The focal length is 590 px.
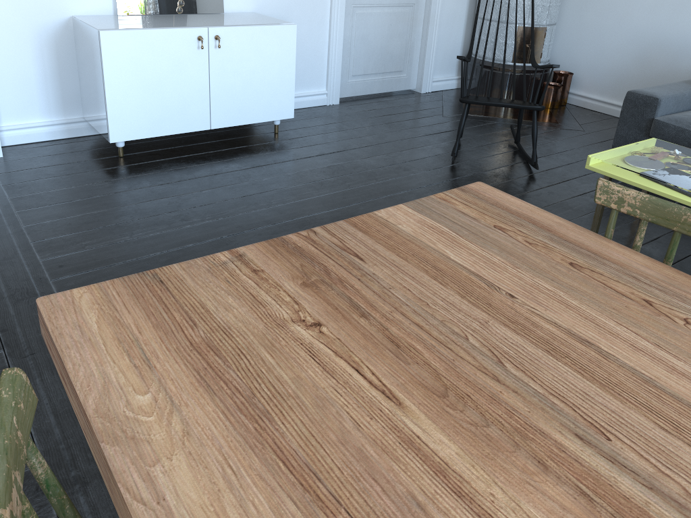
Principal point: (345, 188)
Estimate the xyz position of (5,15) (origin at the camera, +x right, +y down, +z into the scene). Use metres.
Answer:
(-1.87, -0.95, 3.28)

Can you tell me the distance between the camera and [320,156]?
145 inches

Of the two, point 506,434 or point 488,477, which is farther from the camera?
point 506,434

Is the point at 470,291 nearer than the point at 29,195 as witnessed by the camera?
Yes

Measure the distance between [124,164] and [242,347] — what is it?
108 inches

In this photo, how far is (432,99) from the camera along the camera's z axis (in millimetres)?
5203

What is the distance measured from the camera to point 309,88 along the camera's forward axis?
183 inches

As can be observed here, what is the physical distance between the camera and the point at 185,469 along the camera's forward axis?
644mm

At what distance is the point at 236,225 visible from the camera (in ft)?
9.01

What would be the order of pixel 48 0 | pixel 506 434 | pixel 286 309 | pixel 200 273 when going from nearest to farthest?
pixel 506 434, pixel 286 309, pixel 200 273, pixel 48 0

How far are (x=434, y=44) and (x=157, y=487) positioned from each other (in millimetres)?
5009

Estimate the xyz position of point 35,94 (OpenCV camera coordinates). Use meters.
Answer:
(-1.83, -0.55, 3.51)

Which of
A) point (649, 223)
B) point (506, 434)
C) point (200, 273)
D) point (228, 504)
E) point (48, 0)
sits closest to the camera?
point (228, 504)

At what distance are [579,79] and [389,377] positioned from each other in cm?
506

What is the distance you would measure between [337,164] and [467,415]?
9.38 ft

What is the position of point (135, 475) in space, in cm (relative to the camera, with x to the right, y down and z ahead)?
(-22, 31, 63)

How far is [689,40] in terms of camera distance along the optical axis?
4.49m

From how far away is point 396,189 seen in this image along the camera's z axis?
3.27 metres

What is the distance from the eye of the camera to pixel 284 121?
14.2 feet

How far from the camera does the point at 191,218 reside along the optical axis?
9.11 feet

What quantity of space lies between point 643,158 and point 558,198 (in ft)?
26.6

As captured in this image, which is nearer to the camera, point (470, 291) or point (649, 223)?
point (470, 291)

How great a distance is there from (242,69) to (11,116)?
4.48ft
